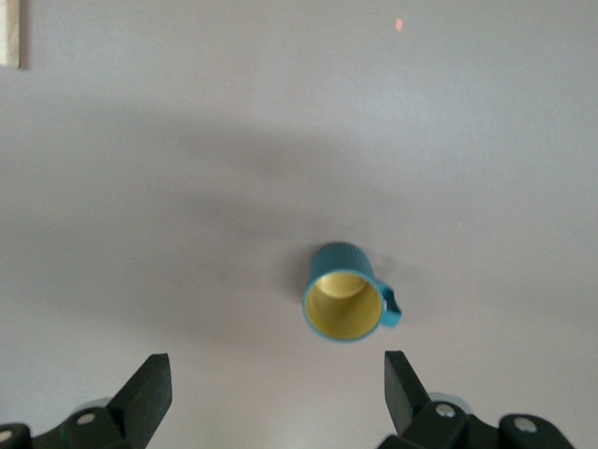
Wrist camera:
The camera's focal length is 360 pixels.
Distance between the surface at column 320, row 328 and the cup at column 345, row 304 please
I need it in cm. It comes to 6.4 cm.
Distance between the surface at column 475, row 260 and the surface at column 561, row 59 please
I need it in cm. Roughly 22.8 cm in a straight line.
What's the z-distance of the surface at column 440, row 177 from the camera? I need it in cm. 40.8 cm, roughly.
